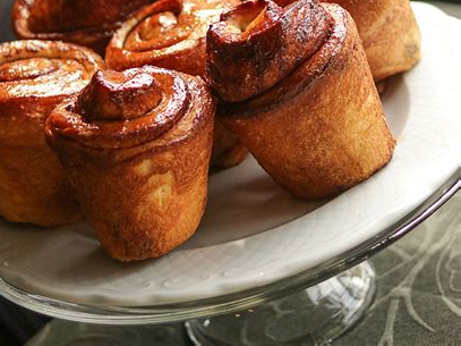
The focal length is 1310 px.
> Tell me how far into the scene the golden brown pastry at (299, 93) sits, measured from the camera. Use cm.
approximately 53.7 cm
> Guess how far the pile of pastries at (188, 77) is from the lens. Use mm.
approximately 558 mm
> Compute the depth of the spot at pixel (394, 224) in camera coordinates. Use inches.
approximately 20.4 in
